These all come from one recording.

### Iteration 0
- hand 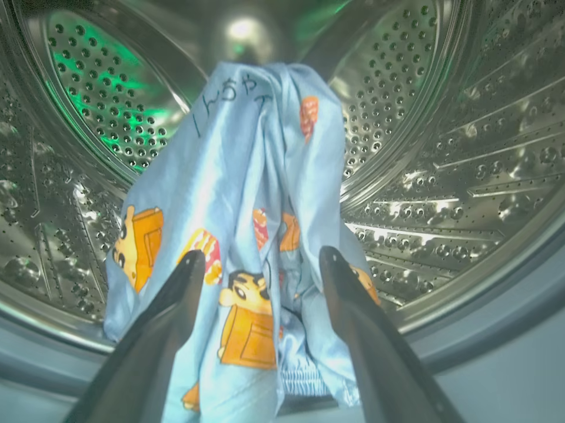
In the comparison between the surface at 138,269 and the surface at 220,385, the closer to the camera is the surface at 220,385.
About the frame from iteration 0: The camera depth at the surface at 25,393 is 12.6 cm.

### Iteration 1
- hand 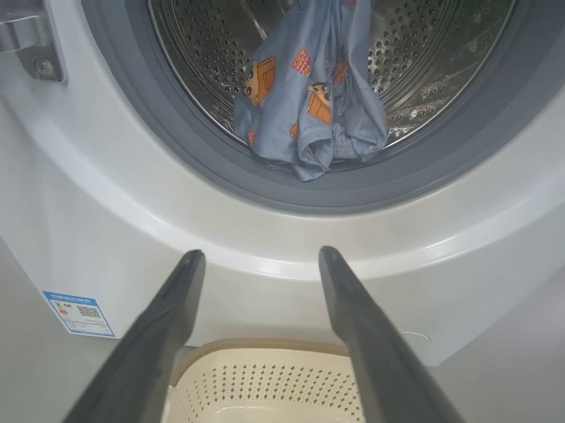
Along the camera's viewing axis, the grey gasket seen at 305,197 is 26.8 cm out.

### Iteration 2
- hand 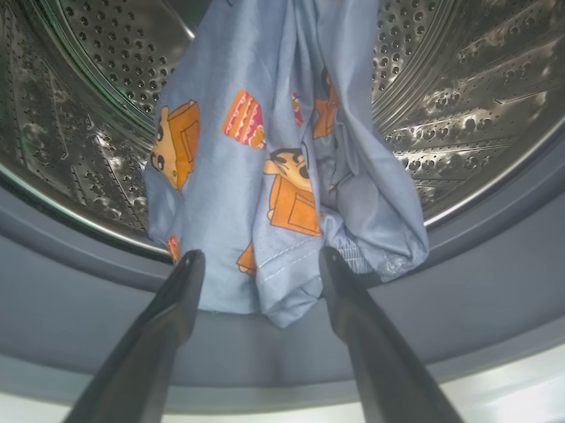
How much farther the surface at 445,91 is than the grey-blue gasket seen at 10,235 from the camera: 22.9 cm.
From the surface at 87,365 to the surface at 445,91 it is 41.9 cm.
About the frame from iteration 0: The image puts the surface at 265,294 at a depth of 13.9 cm.
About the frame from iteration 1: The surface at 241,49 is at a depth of 48.3 cm.

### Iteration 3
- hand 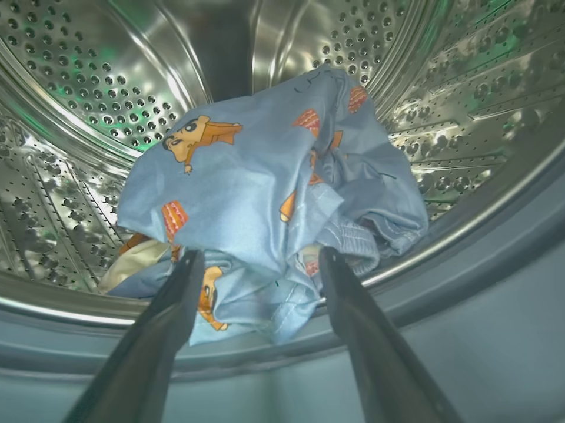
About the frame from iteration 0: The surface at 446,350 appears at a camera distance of 16.3 cm.
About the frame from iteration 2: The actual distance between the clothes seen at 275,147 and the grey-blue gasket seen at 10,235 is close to 12.8 cm.
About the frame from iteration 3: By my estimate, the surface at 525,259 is 13.2 cm from the camera.
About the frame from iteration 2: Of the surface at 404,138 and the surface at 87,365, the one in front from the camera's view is the surface at 87,365.
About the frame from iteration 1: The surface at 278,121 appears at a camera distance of 27.1 cm.
